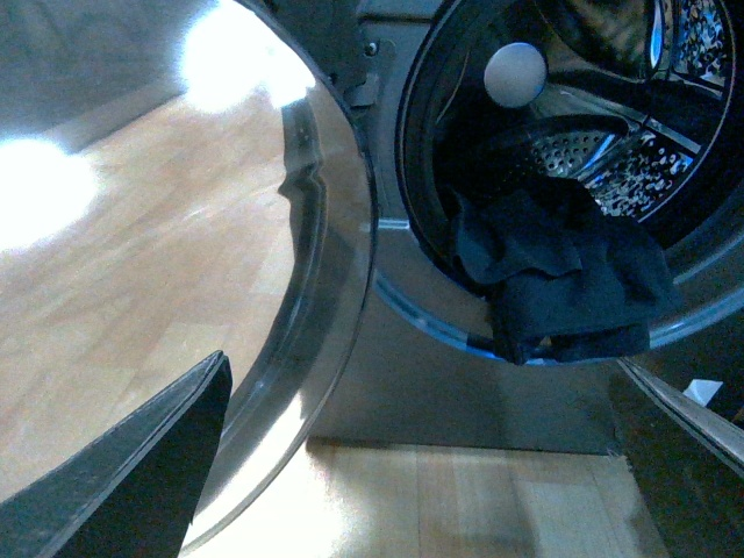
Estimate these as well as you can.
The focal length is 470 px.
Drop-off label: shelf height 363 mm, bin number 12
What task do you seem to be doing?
Loading or unloading laundry at a front-loading washing machine.

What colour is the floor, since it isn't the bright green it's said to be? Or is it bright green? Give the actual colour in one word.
Brown

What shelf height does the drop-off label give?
363 mm

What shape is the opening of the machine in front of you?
Round

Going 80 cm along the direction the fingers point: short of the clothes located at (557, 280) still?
No.

